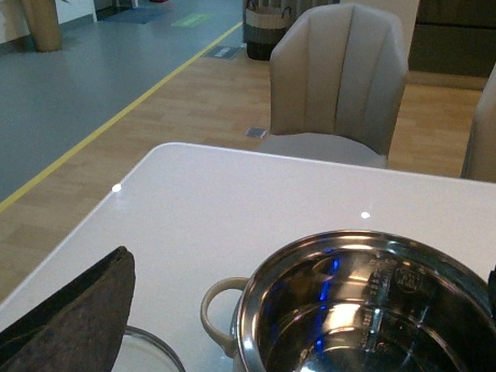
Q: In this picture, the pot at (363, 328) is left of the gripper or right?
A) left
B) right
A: B
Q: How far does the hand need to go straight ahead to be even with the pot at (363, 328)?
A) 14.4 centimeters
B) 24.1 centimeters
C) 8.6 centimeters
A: B
